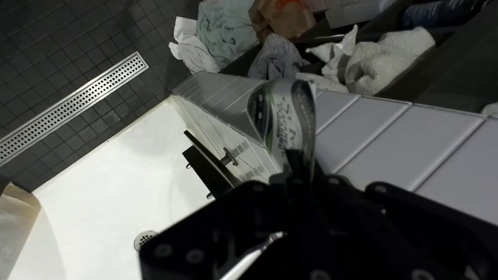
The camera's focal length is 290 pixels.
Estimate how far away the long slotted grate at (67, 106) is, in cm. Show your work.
Physical size ≈ 7.2 cm
Edge pixels: (63, 99), (74, 116)
Size in pixels = √((74 - 63)² + (116 - 99)²) = 20 px
Depth = focal length × physical size / size in pixels = 290 × 7.2 / 20 = 104.4 cm
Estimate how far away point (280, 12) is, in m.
0.994
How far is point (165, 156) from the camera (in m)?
1.255
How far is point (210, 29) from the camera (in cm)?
114.8
